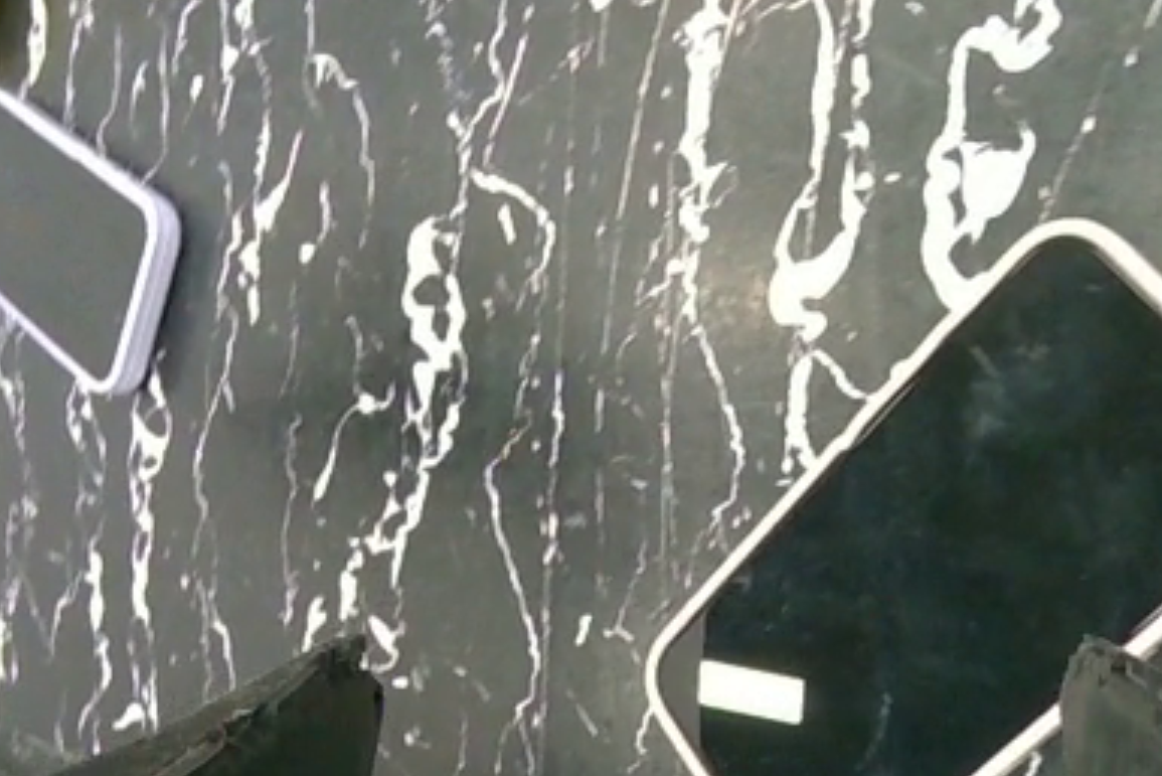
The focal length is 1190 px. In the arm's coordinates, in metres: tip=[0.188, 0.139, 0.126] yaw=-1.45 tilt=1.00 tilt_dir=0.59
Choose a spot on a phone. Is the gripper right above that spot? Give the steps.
Phone: at (1075, 466)
Spot straight below the gripper: (1027, 605)
Offset right in the picture ~ 0.010 m
Offset up in the picture ~ 0.027 m
Picture right, in the arm's axes = (cos(yaw), sin(yaw)) = (cos(-1.45), sin(-1.45)) = (0.121, -0.993)
Picture up, in the arm's axes = (-sin(yaw), cos(yaw)) = (0.993, 0.121)
Move = offset right * picture right + offset up * picture up = 0.010 * (0.121, -0.993) + 0.027 * (0.993, 0.121) = (0.028, -0.007) m
New position = tip + move = (0.188, 0.139) + (0.028, -0.007) = (0.216, 0.132) m
Distance to move = sqrt(0.028**2 + (-0.007)**2) = 0.029 m
Lined up (within 0.02 m)? 0.029 >= 0.02, so no
